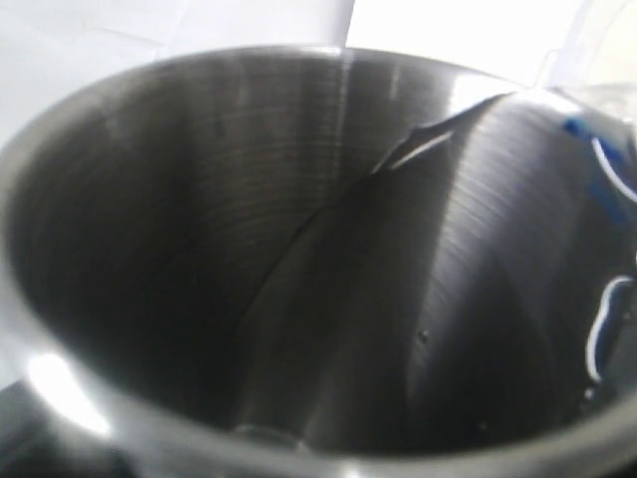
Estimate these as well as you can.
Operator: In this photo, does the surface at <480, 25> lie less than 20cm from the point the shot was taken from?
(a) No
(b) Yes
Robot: a
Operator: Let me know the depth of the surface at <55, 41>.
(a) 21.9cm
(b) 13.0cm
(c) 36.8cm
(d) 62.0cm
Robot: c
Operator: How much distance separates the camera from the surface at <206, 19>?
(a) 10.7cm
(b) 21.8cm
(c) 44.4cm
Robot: c
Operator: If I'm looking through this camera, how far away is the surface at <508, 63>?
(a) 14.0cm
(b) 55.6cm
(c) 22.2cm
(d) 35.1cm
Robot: d
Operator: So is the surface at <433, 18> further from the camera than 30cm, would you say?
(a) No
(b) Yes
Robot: b
